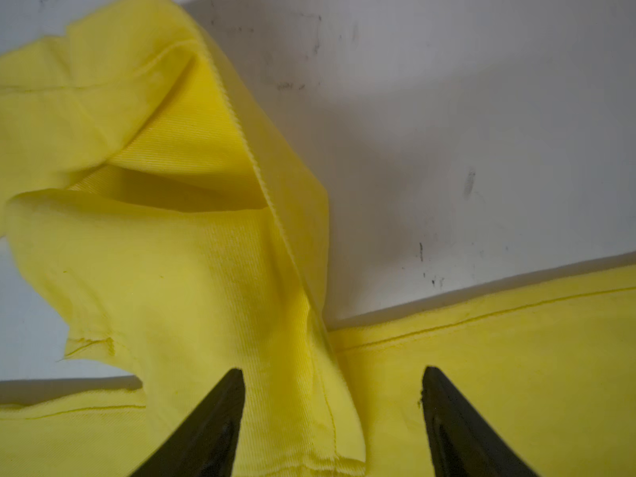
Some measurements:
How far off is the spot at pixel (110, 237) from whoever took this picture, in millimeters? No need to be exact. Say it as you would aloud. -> one hundred twenty-seven millimetres
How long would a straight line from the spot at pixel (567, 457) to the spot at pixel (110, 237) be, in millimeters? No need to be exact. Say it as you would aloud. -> two hundred fifty-three millimetres
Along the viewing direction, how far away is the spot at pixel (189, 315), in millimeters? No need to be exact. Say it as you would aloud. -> one hundred thirty-two millimetres
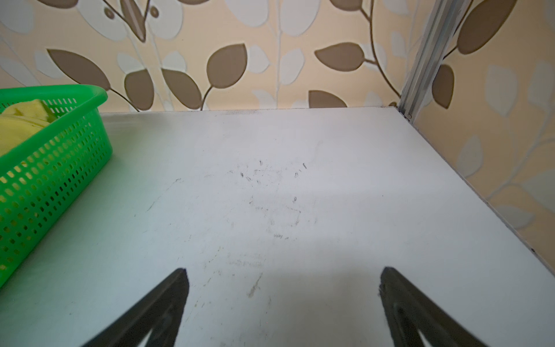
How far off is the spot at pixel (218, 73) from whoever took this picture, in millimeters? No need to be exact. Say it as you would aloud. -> four hundred forty-six millimetres
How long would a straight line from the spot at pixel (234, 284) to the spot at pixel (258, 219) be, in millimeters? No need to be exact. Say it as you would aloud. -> seventy-one millimetres
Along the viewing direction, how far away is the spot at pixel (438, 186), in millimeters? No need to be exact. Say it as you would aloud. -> two hundred seventy-one millimetres
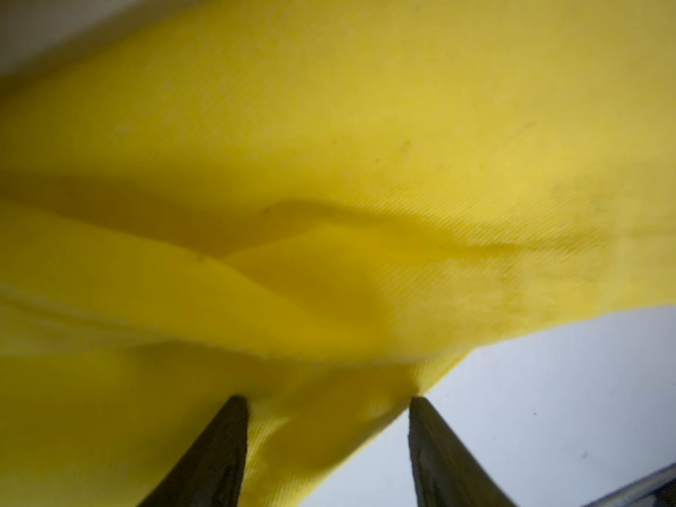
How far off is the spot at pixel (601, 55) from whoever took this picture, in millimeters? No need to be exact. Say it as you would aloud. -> eighty-three millimetres
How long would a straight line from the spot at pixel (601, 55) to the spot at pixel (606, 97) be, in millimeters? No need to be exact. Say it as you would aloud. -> eleven millimetres
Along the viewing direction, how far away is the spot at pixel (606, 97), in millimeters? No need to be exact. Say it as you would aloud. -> eighty-six millimetres
